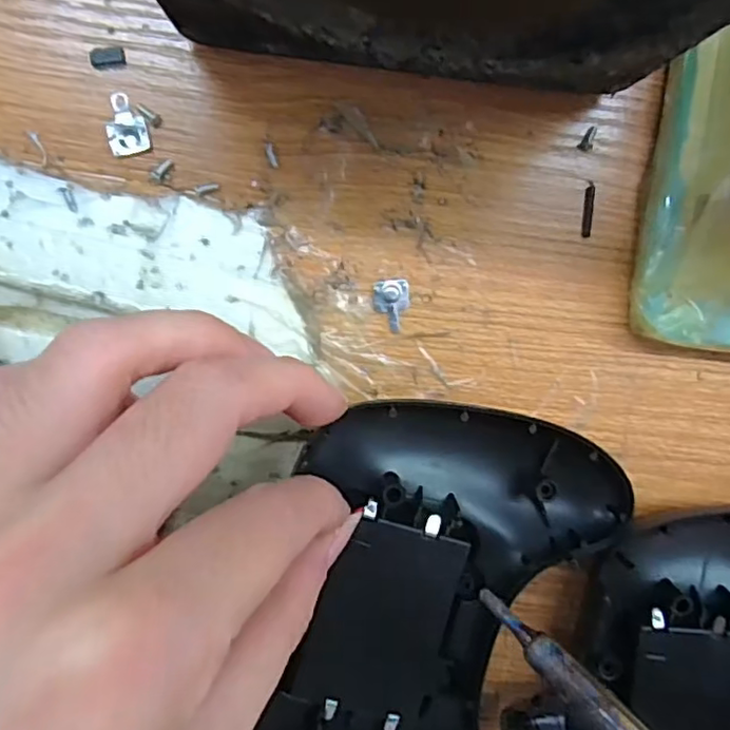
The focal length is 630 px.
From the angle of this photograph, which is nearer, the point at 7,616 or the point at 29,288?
the point at 7,616

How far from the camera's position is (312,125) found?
0.17m

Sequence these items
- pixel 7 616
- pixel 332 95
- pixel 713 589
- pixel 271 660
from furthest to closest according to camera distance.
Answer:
1. pixel 713 589
2. pixel 332 95
3. pixel 271 660
4. pixel 7 616

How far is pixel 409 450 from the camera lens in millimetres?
179

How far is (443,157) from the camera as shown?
0.564 feet

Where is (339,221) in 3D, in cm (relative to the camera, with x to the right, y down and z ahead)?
(-0.7, -4.1, 17.3)

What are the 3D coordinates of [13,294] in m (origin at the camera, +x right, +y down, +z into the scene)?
(-0.093, -0.019, 0.169)

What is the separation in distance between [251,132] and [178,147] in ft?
0.07

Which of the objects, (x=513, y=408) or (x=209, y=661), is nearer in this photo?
(x=209, y=661)

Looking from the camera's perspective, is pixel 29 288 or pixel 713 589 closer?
pixel 29 288

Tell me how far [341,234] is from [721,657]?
161 millimetres

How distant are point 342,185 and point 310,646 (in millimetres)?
124

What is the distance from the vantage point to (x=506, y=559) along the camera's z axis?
17.8cm

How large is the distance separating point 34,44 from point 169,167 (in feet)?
0.15

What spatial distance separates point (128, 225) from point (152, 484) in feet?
0.28

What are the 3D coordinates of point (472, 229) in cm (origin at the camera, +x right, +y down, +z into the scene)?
(3.1, -3.9, 17.5)

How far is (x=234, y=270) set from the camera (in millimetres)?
172

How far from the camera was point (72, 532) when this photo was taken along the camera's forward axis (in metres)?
0.10

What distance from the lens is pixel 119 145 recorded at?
0.548 feet

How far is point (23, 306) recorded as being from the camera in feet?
0.56

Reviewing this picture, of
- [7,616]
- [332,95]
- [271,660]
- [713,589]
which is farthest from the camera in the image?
[713,589]

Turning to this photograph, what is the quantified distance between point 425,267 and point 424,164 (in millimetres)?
29

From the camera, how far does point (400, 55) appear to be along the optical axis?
0.540ft
